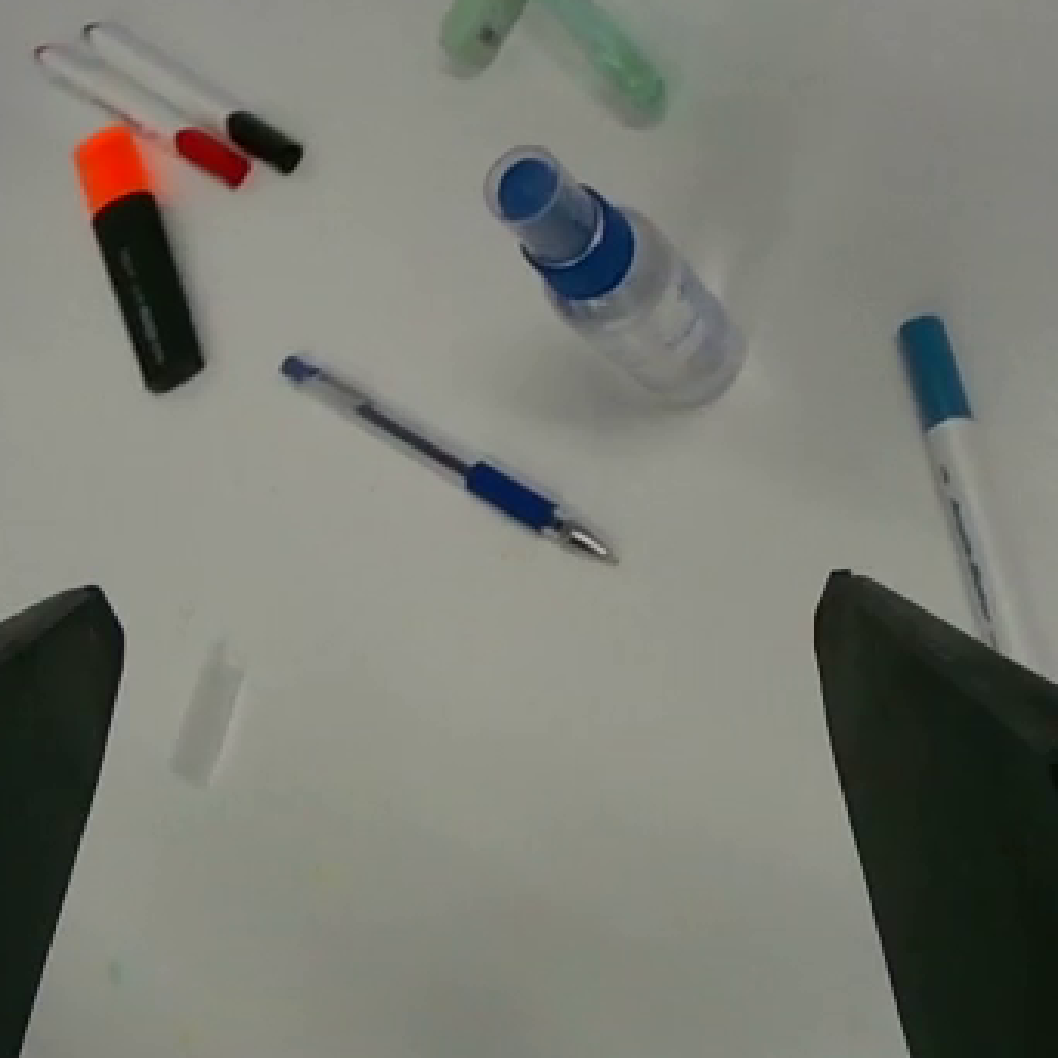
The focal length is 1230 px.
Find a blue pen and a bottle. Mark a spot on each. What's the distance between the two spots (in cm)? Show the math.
Blue pen: at (477, 474), depth ≈ 37.5 cm
Bottle: at (620, 286), depth ≈ 27.4 cm
Gap in the image plane ≈ 5.6 cm
Depth gap = 37.5 − 27.4 = 10.1 cm
Straight-line distance = √(gap in the image plane² + depth gap²) = √(5.6² + 10.1²) = 11.5 cm
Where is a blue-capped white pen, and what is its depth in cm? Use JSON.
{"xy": [923, 335], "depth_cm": 32.8}
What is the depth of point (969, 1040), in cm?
10.3
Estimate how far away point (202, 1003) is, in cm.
38.6
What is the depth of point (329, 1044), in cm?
36.5
